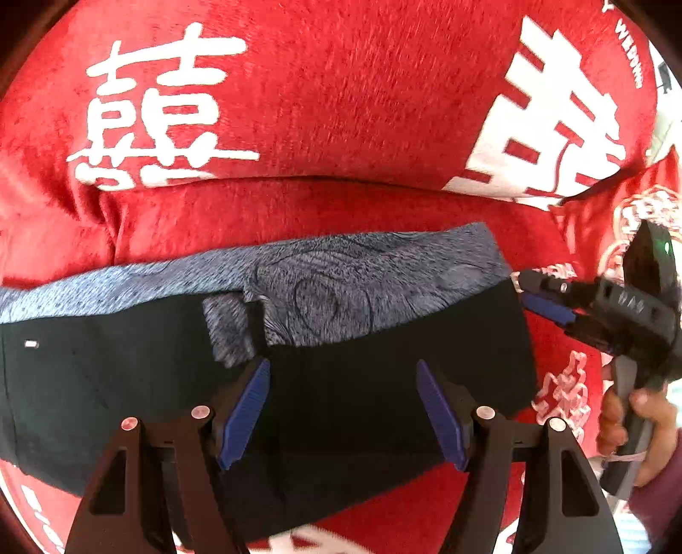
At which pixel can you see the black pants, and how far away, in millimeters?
(350, 383), 166 millimeters

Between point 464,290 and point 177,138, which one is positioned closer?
point 177,138

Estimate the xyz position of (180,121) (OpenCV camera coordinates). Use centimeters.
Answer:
(-11.2, -11.7, 12.7)

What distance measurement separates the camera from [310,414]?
154 millimetres

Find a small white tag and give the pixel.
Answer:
(31,343)

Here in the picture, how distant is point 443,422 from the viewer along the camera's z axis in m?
0.079

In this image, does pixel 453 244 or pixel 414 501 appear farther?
pixel 453 244

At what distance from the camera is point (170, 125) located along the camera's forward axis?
12.7 centimetres

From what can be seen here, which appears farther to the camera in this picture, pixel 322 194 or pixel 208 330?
pixel 322 194

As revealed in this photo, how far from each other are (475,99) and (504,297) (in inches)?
7.01

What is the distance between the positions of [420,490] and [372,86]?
11.52 inches

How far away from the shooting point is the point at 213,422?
67 mm

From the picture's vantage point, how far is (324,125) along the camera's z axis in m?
0.154

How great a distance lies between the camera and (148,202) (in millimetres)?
188

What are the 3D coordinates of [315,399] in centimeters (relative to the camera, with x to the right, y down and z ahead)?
(-1.8, 6.9, 15.8)

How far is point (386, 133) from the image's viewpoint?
0.543 ft

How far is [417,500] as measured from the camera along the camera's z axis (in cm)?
15.3

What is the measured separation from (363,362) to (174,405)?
0.438 feet

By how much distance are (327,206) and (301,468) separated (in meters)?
0.202

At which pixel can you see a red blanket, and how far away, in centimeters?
(350, 127), 15.8 centimeters
